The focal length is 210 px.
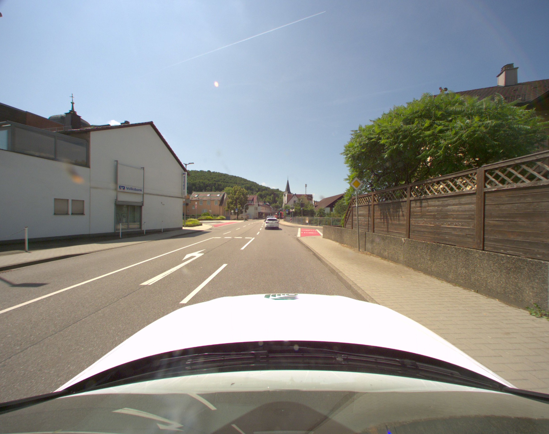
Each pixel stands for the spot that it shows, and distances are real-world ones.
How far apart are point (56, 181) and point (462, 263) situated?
1842 cm

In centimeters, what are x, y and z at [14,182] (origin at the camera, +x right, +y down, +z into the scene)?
(-1316, -164, 1023)

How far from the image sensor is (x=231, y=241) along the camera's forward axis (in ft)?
41.7

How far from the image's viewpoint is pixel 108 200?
14649 mm

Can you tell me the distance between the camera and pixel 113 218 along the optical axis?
1496cm

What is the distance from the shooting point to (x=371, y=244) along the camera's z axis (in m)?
7.76

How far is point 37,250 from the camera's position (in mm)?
8845

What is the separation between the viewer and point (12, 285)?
15.1 ft

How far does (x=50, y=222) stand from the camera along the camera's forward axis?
11.6m

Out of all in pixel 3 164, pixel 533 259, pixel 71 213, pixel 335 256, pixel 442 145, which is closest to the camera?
pixel 533 259

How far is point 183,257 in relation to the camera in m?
7.56

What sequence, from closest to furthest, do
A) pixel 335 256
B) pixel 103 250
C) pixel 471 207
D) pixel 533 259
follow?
1. pixel 533 259
2. pixel 471 207
3. pixel 335 256
4. pixel 103 250

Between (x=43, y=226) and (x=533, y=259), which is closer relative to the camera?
(x=533, y=259)

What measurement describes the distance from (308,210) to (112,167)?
163ft

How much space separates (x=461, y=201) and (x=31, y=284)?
31.2ft

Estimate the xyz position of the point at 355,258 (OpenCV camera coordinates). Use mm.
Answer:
(2603, 1410, 6943)

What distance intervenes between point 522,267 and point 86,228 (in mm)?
19181

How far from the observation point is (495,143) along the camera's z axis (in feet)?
14.4

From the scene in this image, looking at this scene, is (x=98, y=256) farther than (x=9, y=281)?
Yes

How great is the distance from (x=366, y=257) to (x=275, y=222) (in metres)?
17.7

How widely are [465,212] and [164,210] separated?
2119 cm

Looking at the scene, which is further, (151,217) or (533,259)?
(151,217)

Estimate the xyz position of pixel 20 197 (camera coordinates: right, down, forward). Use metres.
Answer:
(-13.13, -0.91, 10.47)
